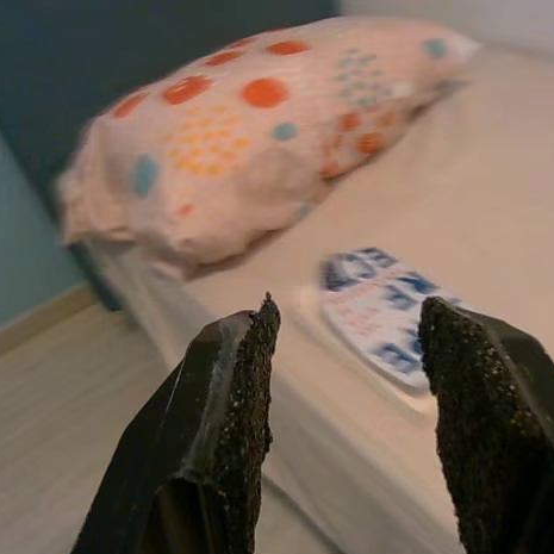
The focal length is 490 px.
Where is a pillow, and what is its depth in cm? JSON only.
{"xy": [213, 157], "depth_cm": 58.5}
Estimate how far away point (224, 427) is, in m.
0.065
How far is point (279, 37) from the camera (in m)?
0.762
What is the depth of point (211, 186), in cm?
57.4
